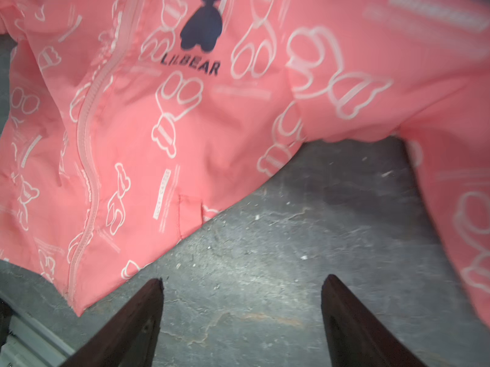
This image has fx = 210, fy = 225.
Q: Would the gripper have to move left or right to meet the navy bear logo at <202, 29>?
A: That's left.
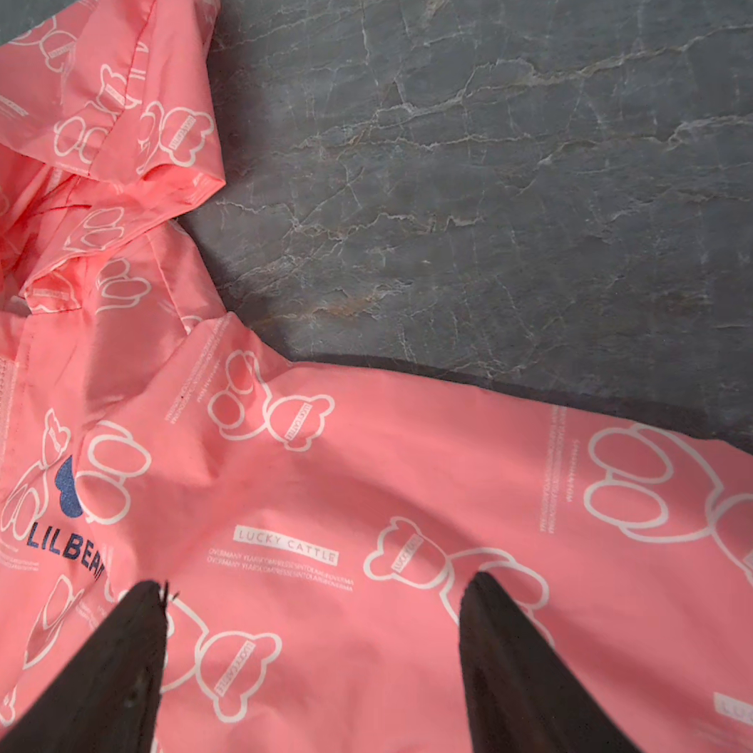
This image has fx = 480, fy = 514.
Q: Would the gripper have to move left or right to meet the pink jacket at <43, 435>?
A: That's left.
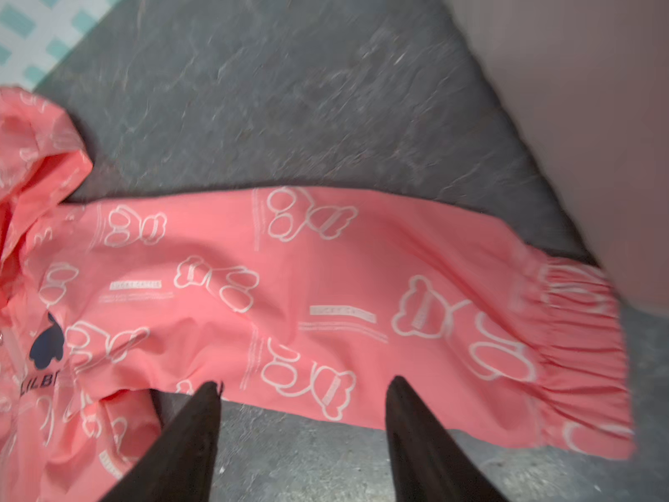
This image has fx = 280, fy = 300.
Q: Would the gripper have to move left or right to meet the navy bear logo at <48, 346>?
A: That's left.
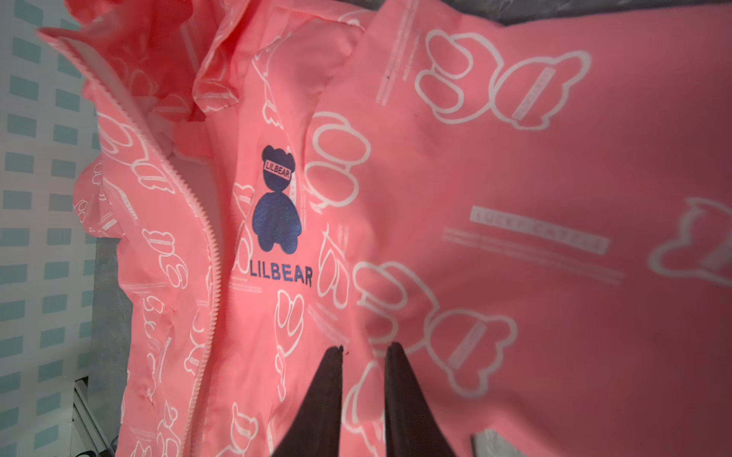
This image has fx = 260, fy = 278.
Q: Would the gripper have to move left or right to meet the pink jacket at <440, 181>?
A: That's right.
